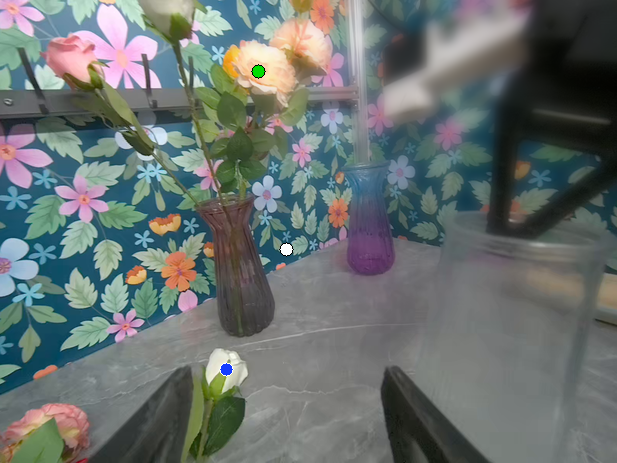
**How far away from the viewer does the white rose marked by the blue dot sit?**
0.313 meters.

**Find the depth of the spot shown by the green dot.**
0.279 meters.

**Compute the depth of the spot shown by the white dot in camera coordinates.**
0.723 meters.

